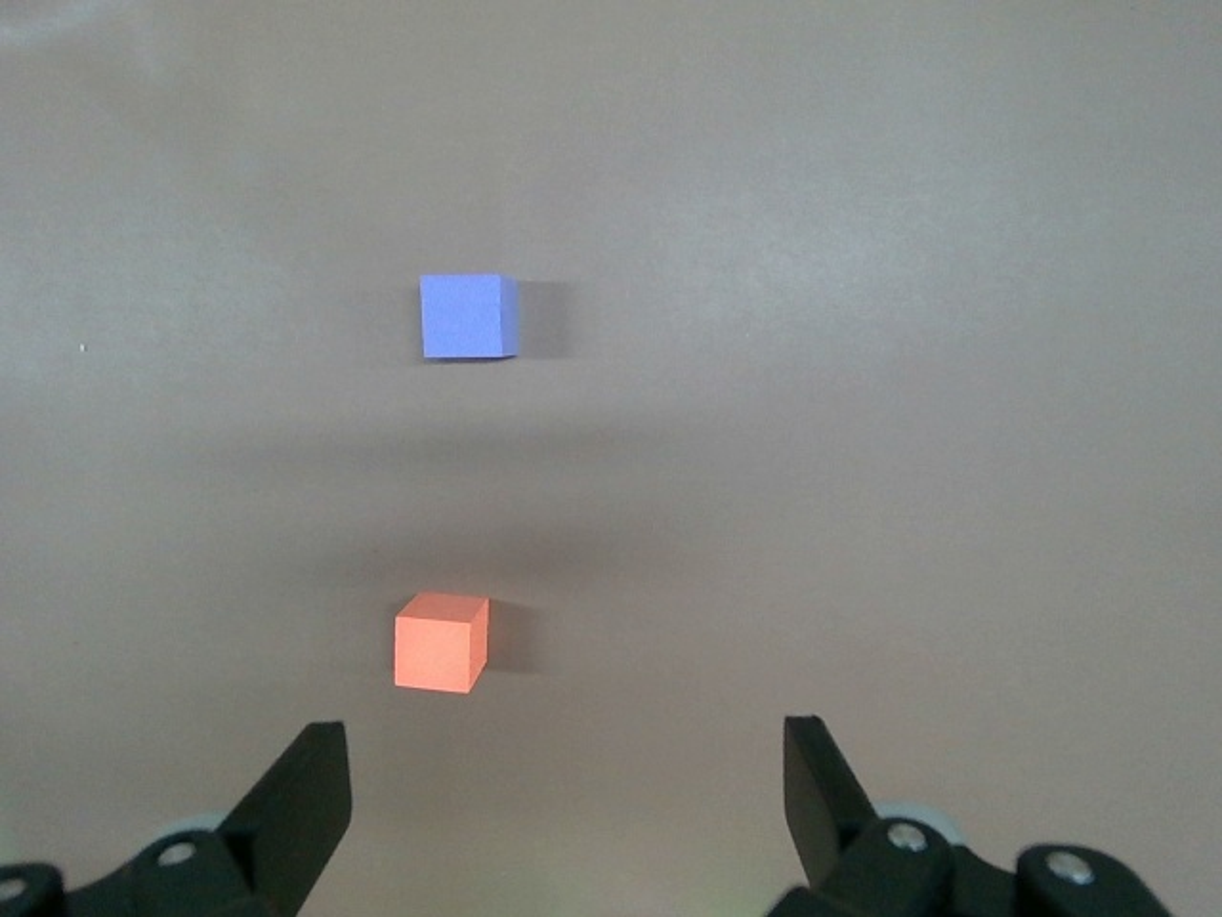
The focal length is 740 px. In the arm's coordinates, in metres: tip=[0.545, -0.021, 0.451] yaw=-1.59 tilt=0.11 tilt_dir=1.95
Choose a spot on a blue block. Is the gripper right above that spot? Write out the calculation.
Blue block: pixel (468, 310)
Spot straight below the gripper: (650, 447)
Offset right in the picture ~ -0.129 m
Offset up in the picture ~ 0.110 m
Picture right, in the arm's axes = (cos(yaw), sin(yaw)) = (cos(-1.59), sin(-1.59)) = (-0.019, -1.000)
Picture up, in the arm's axes = (-sin(yaw), cos(yaw)) = (1.000, -0.019)
Move = offset right * picture right + offset up * picture up = -0.129 * (-0.019, -1.000) + 0.110 * (1.000, -0.019) = (0.112, 0.127) m
New position = tip + move = (0.545, -0.021) + (0.112, 0.127) = (0.657, 0.106) m
Length of the move = sqrt(0.112**2 + 0.127**2) = 0.169 m
Lined up (within 0.02 m)? 0.169 >= 0.02, so no
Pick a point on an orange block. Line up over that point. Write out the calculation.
Orange block: pixel (440, 629)
Spot straight below the gripper: (650, 447)
Offset right in the picture ~ -0.166 m
Offset up in the picture ~ -0.138 m
Picture right, in the arm's axes = (cos(yaw), sin(yaw)) = (cos(-1.59), sin(-1.59)) = (-0.019, -1.000)
Picture up, in the arm's axes = (-sin(yaw), cos(yaw)) = (1.000, -0.019)
Move = offset right * picture right + offset up * picture up = -0.166 * (-0.019, -1.000) + (-0.138) * (1.000, -0.019) = (-0.135, 0.169) m
New position = tip + move = (0.545, -0.021) + (-0.135, 0.169) = (0.410, 0.148) m
Length of the move = sqrt((-0.135)**2 + 0.169**2) = 0.216 m
Lined up to begin with (within 0.02 m)? 0.216 >= 0.02, so no
